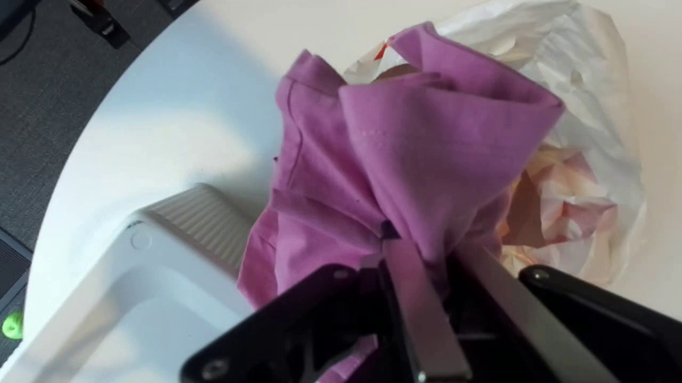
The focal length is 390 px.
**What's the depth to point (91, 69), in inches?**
Its depth is about 43.3 inches.

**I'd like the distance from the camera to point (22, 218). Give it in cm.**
Close to 109.7 centimeters.

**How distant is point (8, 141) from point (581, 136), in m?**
About 1.361 meters.

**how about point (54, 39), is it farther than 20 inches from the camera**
yes

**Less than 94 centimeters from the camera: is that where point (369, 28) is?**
yes

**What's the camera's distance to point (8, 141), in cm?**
108.6 centimeters from the camera.

